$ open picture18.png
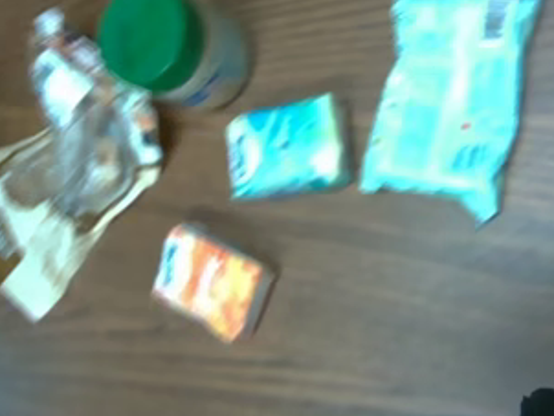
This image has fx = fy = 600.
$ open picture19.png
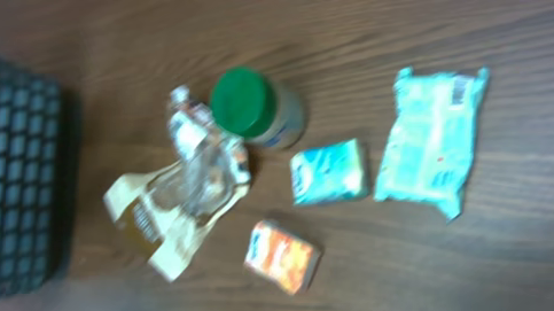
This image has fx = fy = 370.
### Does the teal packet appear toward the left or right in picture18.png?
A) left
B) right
B) right

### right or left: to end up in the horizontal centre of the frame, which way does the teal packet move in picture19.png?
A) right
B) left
B) left

